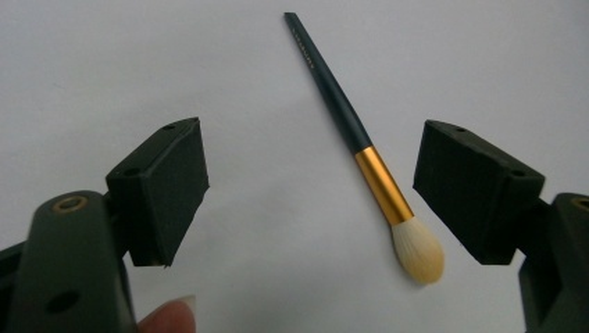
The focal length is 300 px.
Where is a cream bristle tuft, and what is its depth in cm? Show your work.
Position in the image: (418, 247)
Endpoints: (406, 220), (432, 281)
Size in the image = √((432 − 406)² + (281 − 220)²) = 66 px
Physical size ≈ 3.6 cm
Distance = focal length × physical size / size in the image = 300 × 3.6 / 66 = 16.4 cm
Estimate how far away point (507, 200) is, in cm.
7.5
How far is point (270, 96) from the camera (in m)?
0.179
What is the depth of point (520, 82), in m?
0.234
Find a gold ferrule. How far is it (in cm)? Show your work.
Position in the image: (385, 190)
Endpoints: (362, 151), (402, 221)
Size in the image = √((402 − 362)² + (221 − 151)²) = 81 px
Physical size ≈ 4.5 cm
Distance = focal length × physical size / size in the image = 300 × 4.5 / 81 = 16.7 cm
